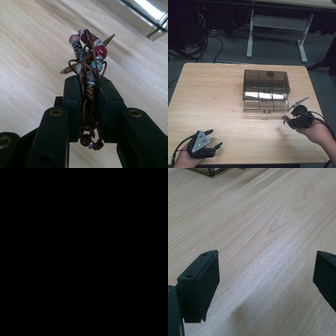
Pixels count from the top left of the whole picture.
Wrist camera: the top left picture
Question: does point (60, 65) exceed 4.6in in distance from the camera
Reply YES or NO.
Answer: YES

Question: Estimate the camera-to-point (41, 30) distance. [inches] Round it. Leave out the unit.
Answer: 7

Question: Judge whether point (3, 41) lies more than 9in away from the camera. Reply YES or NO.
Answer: NO

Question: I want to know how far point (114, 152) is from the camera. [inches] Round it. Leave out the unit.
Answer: 7

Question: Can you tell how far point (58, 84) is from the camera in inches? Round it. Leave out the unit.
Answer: 7

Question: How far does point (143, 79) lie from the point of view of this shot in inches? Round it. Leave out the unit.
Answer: 7

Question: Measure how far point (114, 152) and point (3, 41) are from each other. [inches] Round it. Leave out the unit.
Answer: 7

